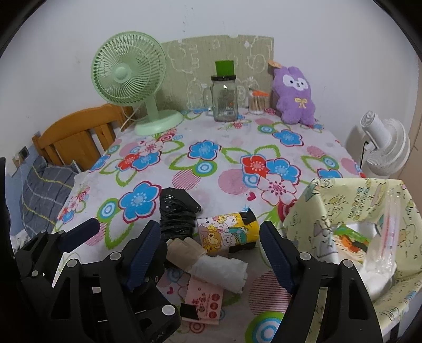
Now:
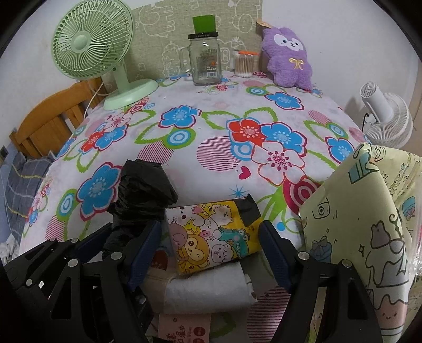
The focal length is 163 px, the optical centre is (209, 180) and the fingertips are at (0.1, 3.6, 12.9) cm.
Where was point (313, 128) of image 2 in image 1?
[308, 162]
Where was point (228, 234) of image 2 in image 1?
[233, 229]
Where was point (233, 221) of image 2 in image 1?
[237, 223]
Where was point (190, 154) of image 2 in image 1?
[213, 181]
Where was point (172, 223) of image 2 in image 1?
[200, 225]
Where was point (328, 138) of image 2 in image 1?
[320, 169]
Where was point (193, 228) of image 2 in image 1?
[212, 228]
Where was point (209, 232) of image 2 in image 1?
[222, 230]
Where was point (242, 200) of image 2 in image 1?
[246, 213]
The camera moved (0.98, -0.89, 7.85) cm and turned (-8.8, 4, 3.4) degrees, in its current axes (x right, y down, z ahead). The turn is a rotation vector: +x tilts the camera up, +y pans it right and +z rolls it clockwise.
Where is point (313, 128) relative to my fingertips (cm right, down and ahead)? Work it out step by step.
Same point in image 1: (308, 162)
Lens distortion: too large to triangulate
Depth by eye ≈ 22.4 cm
Right of the camera ≈ 17.6 cm
Down from the camera ≈ -8.9 cm
From the fingertips = (right, down, depth) − fingertips = (17.6, -8.9, 22.4) − (0.1, 3.6, 12.9) = (17.5, -12.5, 9.5) cm
Is that point where the fingertips would close? no
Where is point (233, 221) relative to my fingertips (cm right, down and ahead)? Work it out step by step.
Same point in image 1: (237, 223)
Lens distortion: too large to triangulate
Depth by eye ≈ 11.8 cm
Right of the camera = (x − centre x) × depth ÷ focal length = (233 − 209) × 11.8 ÷ 163 = 1.7 cm
Down from the camera = (y − centre y) × depth ÷ focal length = (221 − 180) × 11.8 ÷ 163 = 3.0 cm
From the fingertips = (right, down, depth) − fingertips = (1.7, 3.0, 11.8) − (0.1, 3.6, 12.9) = (1.6, -0.6, -1.1) cm
Is that point where the fingertips would close? yes
